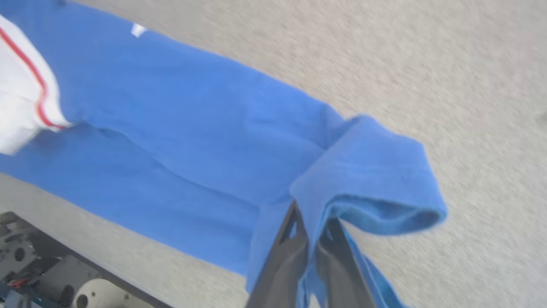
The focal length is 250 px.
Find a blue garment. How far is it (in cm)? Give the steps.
Pixel: (200, 144)
Edge pixels: (154, 239), (237, 63)
Span in the image = sqrt((237 - 154)^2 + (239 - 63)^2) = 195 px
Physical span ≈ 15.1 cm
Distance from the camera = focal length * physical span / span in the image = 250 * 15.1 / 195 = 19.4 cm
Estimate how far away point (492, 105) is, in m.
0.179
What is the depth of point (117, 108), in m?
0.190
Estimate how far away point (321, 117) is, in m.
0.177
